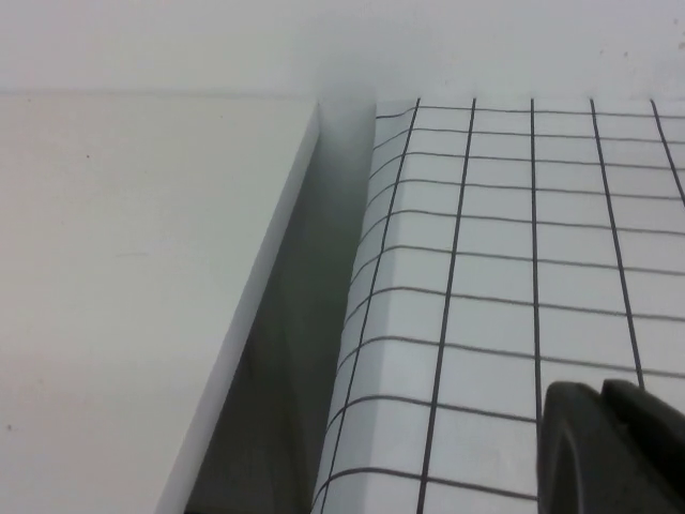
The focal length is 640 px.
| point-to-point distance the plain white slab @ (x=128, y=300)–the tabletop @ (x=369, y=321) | 5.7 inches |
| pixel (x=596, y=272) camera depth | 15.1 inches |
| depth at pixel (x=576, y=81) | 21.6 inches |
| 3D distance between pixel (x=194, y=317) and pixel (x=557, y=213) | 9.6 inches |
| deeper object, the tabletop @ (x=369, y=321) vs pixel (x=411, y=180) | Pixel (x=411, y=180) |
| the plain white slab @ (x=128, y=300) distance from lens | 15.2 inches |
